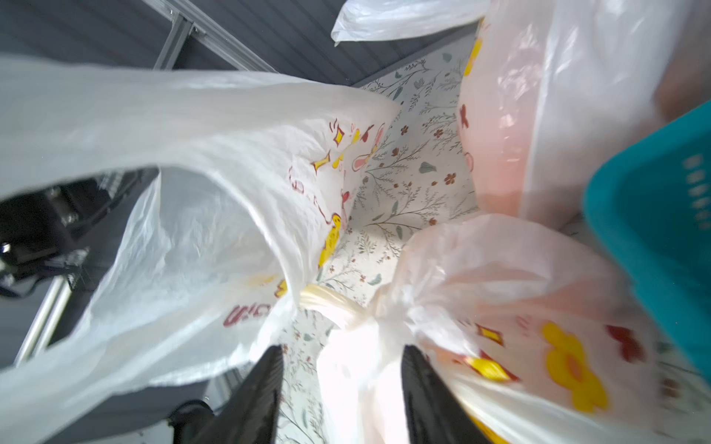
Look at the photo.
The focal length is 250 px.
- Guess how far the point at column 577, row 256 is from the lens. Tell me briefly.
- Roughly 6.0 inches.
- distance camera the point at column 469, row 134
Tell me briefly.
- Somewhere near 8.9 inches.
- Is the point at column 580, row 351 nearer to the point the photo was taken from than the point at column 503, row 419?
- No.
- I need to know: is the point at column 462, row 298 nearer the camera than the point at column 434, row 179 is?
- Yes.
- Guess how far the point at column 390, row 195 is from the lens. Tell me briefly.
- Approximately 16.3 inches.
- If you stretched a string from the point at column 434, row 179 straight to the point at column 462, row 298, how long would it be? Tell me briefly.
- My estimate is 9.5 inches.
